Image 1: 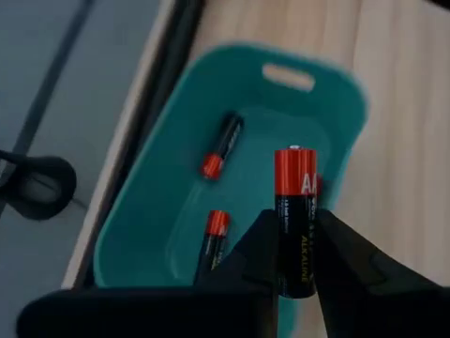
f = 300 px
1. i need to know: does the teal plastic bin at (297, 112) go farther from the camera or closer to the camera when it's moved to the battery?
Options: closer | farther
closer
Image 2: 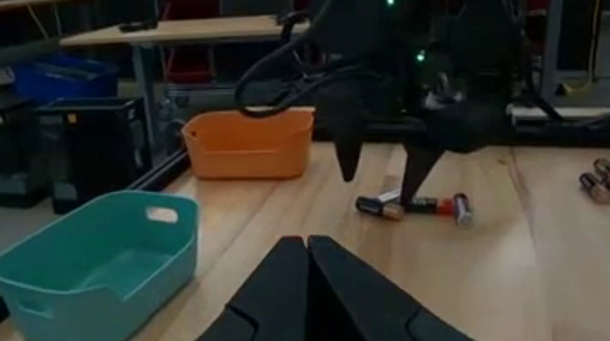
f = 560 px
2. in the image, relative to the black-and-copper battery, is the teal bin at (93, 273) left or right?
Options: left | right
left
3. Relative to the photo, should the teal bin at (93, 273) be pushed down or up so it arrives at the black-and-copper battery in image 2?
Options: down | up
up
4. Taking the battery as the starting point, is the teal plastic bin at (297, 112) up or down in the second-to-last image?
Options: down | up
up
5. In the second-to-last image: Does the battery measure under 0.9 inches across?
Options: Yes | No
Yes
